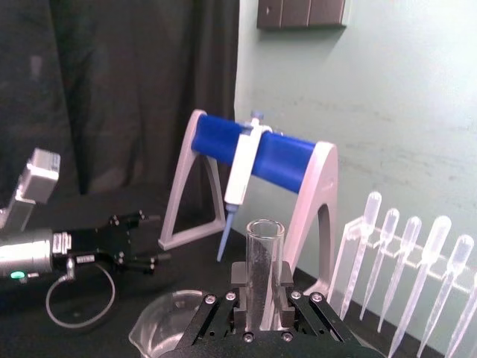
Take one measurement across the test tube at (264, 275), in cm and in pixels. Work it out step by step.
Actual size ≈ 1.7 cm
Opposite edges: (247, 274), (280, 276)
Size in pixels = √((280 - 247)² + (276 - 274)²) = 33 px
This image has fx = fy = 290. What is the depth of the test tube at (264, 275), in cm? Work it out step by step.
Distance = focal length × actual size / size in pixels = 290 × 1.7 / 33 = 14.9 cm
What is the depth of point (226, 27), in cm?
84.5
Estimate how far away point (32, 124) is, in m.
0.67
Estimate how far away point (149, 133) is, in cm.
86.0
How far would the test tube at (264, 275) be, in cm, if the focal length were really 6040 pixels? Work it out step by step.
Distance = focal length × actual size / size in pixels = 6040 × 1.7 / 33 = 311.2 cm
